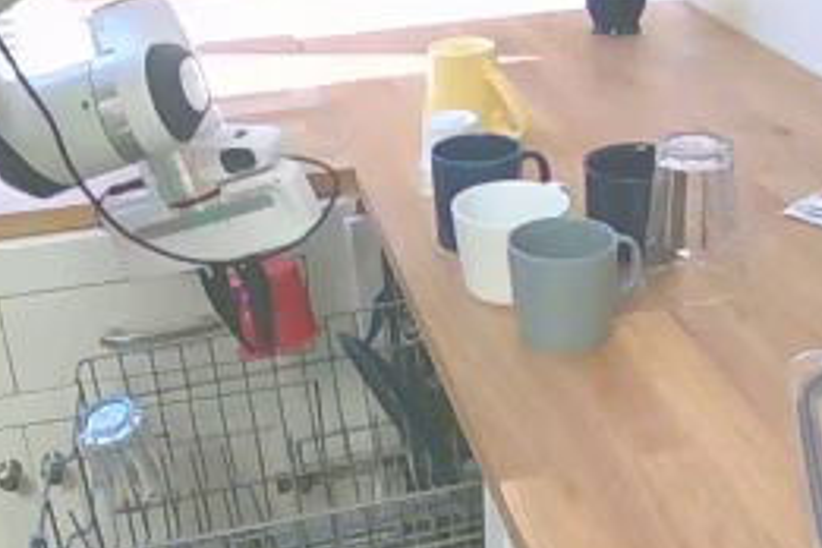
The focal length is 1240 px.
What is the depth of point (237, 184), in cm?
111.2
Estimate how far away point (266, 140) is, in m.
1.118
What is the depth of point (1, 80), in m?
0.958
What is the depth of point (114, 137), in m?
0.997
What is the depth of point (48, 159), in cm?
100.0
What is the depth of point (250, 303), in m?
1.171
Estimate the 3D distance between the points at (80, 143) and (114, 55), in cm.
7.7
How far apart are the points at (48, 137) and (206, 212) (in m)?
0.188
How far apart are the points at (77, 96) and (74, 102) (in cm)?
0.6
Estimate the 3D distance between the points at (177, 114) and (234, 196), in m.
0.144
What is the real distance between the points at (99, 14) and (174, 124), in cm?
13.5
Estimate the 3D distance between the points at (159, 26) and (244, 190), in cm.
16.6
